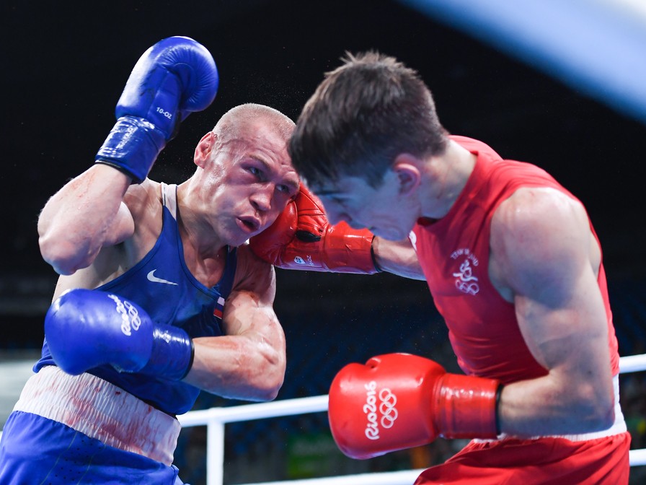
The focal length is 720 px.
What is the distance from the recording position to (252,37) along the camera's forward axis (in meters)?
9.73

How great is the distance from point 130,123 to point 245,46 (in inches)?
323

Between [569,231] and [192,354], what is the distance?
103 cm

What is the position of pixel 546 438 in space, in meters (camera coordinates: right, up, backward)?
(0.51, -0.45, -1.66)

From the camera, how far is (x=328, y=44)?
9978 mm

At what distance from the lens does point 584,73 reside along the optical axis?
39.5 feet

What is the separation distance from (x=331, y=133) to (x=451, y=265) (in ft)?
1.36

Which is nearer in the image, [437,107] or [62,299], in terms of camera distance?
[62,299]

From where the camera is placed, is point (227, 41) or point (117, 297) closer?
point (117, 297)

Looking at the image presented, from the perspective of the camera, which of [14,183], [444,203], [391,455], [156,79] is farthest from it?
[14,183]

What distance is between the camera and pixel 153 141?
2039mm

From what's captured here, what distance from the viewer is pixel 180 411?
7.58 ft

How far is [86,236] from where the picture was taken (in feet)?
6.20

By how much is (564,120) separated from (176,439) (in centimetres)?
989

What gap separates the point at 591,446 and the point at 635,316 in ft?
24.0

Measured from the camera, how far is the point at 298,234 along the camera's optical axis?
2.48 m

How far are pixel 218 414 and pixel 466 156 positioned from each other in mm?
1999

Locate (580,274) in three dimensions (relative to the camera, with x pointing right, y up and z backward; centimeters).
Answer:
(51, -6, -145)

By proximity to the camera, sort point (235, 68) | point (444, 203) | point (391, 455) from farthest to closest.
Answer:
point (235, 68)
point (391, 455)
point (444, 203)

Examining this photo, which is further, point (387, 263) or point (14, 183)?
point (14, 183)

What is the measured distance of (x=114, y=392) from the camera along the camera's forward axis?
211 cm

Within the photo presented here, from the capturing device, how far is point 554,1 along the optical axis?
6.21 feet

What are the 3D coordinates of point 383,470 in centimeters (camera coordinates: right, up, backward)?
(66, -249, -787)
